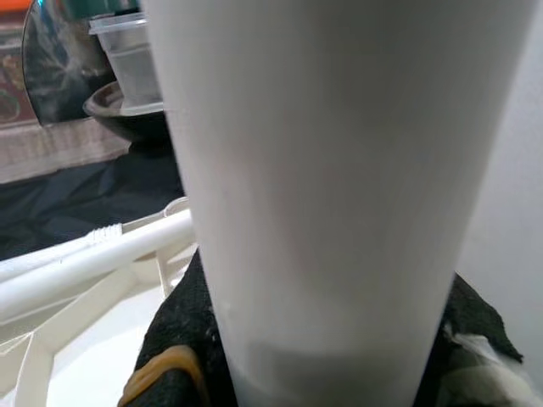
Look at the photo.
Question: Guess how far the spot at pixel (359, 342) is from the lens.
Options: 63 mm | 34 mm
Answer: 63 mm

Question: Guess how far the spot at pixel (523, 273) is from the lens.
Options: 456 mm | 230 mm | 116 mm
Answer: 230 mm

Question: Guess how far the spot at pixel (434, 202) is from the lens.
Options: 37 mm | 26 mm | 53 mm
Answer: 53 mm

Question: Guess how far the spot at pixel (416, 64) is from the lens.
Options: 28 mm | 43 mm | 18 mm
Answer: 43 mm

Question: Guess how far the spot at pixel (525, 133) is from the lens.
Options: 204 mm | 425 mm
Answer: 204 mm

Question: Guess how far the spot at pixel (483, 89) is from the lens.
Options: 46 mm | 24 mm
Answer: 46 mm

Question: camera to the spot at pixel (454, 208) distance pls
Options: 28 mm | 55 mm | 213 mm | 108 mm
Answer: 55 mm

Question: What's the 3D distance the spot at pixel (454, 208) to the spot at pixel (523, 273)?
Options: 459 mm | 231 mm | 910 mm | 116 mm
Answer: 231 mm

